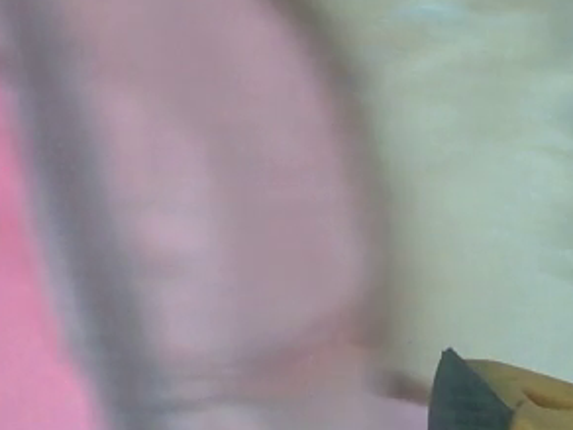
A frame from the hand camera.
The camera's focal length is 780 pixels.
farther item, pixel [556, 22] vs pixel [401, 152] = pixel [401, 152]
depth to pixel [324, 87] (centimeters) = 19
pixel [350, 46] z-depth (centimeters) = 19
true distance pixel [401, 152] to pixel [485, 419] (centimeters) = 12
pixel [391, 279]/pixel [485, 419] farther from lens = pixel [391, 279]
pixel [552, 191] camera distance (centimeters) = 18
